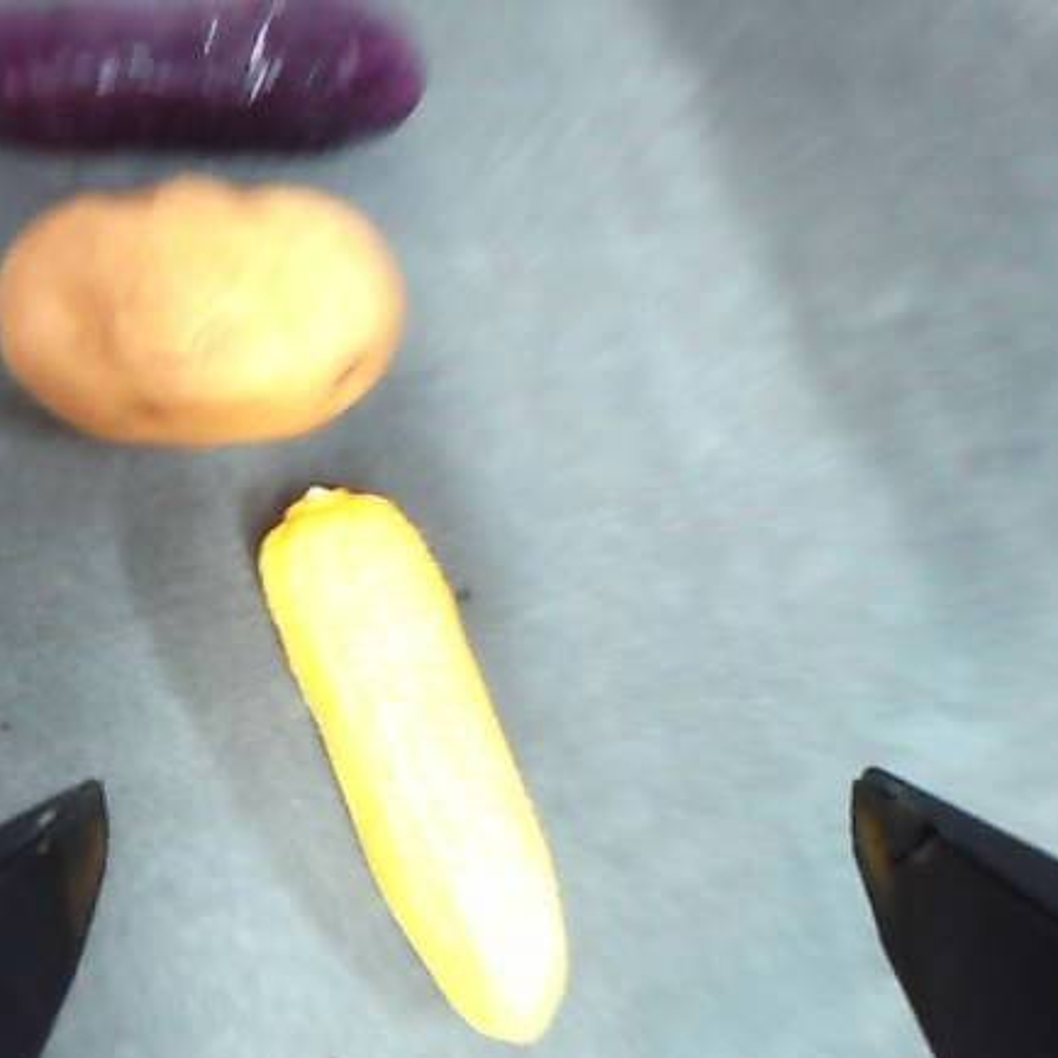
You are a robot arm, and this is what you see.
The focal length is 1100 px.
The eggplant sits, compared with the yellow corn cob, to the left in the photo.
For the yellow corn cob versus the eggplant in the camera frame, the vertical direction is down.
